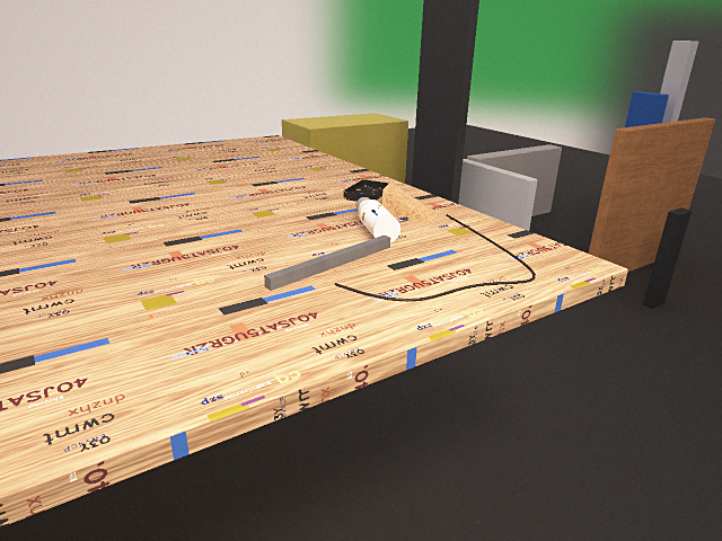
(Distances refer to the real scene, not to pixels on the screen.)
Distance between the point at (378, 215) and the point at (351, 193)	8.8 inches
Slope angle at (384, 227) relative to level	89°
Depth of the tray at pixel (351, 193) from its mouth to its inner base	0.5 inches
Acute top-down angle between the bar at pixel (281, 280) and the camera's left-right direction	44°
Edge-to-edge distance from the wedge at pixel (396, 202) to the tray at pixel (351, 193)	1.7 inches
